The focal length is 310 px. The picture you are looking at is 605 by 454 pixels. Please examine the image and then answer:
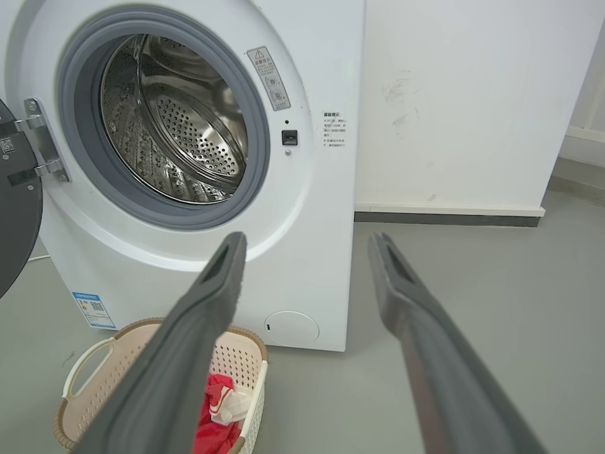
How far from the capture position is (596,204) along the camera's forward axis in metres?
1.214

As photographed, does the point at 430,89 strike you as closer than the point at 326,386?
No

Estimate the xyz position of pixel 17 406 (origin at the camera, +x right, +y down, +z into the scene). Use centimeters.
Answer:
(-58.4, 36.8, 60.6)

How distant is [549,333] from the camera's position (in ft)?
2.345

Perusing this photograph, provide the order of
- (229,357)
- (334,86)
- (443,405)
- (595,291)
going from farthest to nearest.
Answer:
(595,291) → (229,357) → (334,86) → (443,405)

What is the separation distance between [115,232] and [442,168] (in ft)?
3.116

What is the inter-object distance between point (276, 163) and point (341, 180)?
0.103 metres

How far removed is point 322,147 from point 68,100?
15.73 inches

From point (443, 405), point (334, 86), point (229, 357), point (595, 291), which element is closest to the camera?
point (443, 405)

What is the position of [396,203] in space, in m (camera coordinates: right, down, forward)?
(0.333, -0.082, 1.112)

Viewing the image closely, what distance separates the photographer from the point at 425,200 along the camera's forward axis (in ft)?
3.577

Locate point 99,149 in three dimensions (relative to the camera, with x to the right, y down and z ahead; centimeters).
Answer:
(-35.8, -13.6, 53.9)

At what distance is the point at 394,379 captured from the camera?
64.0 cm

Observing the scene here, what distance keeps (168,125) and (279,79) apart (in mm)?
544

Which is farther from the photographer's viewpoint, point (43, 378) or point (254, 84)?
point (43, 378)

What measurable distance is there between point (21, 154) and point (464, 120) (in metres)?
1.067

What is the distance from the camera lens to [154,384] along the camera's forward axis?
6.1cm

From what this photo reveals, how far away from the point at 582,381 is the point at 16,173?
1.095 m

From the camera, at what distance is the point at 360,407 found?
598 millimetres

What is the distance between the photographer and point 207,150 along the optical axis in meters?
0.862

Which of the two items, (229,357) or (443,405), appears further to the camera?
(229,357)

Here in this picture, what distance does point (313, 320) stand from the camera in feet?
2.038

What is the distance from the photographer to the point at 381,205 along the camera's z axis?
1118mm
